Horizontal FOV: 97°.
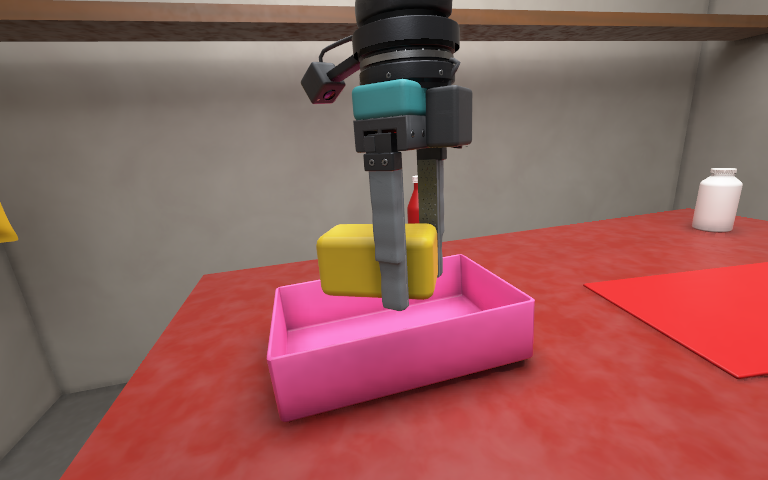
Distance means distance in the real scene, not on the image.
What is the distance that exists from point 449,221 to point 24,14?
1.734 m

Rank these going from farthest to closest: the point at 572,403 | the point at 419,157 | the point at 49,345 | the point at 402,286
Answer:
the point at 49,345 → the point at 572,403 → the point at 419,157 → the point at 402,286

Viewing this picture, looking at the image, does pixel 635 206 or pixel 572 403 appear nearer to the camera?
pixel 572 403

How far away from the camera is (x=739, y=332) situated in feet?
1.713

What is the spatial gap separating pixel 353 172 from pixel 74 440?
5.206 ft

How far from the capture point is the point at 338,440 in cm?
38.7

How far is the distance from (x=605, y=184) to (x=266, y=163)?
1.939 m

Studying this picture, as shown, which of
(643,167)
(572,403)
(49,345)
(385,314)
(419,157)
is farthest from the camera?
(643,167)

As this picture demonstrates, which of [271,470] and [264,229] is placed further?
[264,229]

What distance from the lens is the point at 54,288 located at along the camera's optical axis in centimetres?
150.1

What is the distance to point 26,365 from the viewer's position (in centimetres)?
145.2

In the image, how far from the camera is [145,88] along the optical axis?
139.5cm

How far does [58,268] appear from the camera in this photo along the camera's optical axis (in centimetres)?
148.5

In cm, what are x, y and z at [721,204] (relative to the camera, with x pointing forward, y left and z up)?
(97.7, -96.0, 10.1)

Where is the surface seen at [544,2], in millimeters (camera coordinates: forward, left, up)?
(1699, -794, 1174)

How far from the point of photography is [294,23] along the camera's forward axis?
1.144 m

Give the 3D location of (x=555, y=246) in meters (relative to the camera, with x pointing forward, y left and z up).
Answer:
(0.976, -0.487, -0.018)

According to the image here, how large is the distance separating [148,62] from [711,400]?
1877 mm

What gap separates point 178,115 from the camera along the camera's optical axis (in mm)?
1447

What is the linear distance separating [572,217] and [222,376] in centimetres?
211.3

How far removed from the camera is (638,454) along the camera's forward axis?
348mm

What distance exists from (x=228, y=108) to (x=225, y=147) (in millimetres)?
166

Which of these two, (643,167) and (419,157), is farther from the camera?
(643,167)
